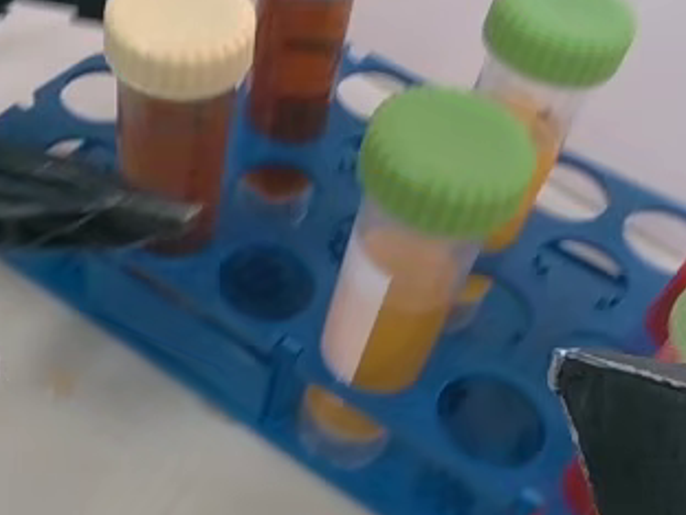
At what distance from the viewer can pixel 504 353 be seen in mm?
248

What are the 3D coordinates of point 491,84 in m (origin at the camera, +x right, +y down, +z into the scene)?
(0.037, -0.043, 0.227)

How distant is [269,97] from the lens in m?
0.27

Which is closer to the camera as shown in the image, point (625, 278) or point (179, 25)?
point (179, 25)

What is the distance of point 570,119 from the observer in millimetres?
232

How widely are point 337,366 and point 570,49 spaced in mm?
95

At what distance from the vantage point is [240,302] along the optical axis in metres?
0.24

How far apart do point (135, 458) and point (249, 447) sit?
35 mm

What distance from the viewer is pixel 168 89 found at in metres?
0.19

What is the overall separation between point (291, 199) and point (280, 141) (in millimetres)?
24

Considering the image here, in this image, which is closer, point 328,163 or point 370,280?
point 370,280

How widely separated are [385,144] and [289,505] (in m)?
0.12

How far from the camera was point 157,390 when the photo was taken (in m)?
0.27

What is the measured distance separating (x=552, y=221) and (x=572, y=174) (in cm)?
4.2

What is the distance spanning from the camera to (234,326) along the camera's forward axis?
0.778 ft

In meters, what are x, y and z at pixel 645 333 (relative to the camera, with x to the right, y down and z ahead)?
(0.085, 0.022, 0.261)

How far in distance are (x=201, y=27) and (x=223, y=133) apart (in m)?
0.03

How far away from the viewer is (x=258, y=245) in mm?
252

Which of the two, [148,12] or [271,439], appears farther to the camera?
[271,439]

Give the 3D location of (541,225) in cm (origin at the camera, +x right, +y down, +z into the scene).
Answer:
(6.1, -1.0, 28.2)

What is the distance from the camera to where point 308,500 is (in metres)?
0.25
